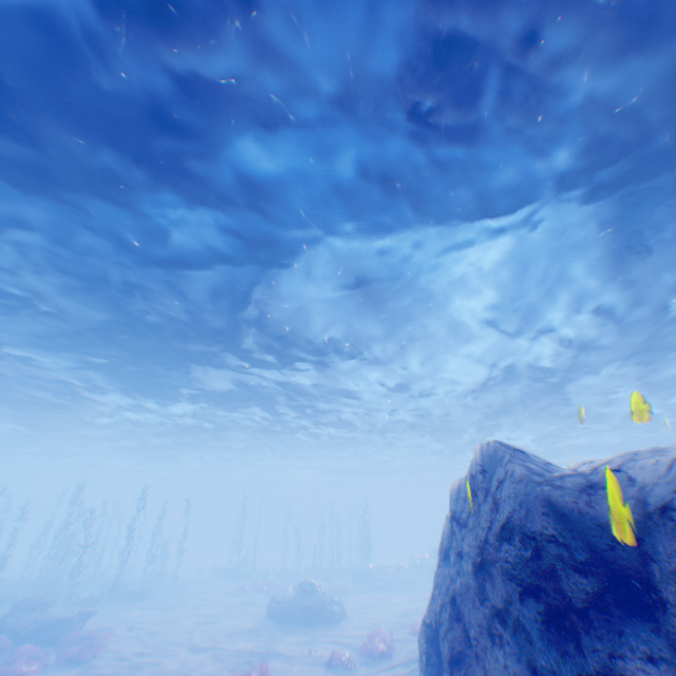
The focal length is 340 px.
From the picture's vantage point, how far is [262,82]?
634 cm

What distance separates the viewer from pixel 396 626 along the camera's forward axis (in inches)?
778

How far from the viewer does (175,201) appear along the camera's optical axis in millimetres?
8734

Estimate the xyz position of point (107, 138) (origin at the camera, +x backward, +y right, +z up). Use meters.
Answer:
(-7.34, -5.01, 4.32)

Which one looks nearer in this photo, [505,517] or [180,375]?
[505,517]

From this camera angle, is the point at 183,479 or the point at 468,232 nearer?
the point at 468,232

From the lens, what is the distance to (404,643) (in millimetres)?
17078

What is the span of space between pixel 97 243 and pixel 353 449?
3251 centimetres

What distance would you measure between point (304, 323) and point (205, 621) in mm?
20497

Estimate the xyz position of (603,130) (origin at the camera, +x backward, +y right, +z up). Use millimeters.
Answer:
(-6953, 5465, 4270)

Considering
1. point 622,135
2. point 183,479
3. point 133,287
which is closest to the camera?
point 622,135

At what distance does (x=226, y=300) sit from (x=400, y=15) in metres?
9.64

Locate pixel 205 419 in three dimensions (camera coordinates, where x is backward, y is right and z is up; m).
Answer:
(-27.80, -10.90, -6.73)

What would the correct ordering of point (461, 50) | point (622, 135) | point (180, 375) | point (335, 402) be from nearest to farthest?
point (461, 50) → point (622, 135) → point (180, 375) → point (335, 402)

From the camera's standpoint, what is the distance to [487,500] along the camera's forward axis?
575 cm

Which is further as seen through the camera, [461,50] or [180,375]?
[180,375]

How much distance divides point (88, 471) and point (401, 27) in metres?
78.5

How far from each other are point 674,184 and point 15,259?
18.6m

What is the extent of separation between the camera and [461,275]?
1105 centimetres

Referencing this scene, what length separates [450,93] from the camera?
642cm

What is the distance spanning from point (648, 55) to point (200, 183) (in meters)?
9.12

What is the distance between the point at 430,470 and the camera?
50.5 m

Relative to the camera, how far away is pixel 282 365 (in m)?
17.8
